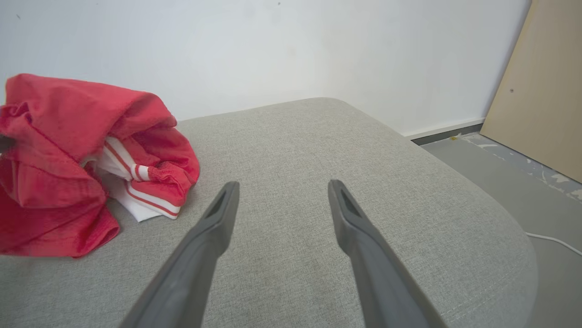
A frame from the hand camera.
How much distance lies between the point at (509, 148) and the garment at (68, 159), point to point (centimeters)?
Looks like 129.3 centimeters.
Of the point at (269, 29) and the garment at (68, 159), which has the smaller depth?
It looks like the garment at (68, 159) is nearer.
What's the 3D distance the point at (188, 125) to the point at (269, 29) (centimeters)?
approx 35.8 centimeters
Does the point at (188, 125) lie farther from the camera than the point at (509, 148)?
no
Check whether the distance from the camera to the point at (373, 272) exceeds 13 centimeters.
no
What distance is the point at (189, 272) from the camera at (centimeters)?
Close to 6.5 centimeters.
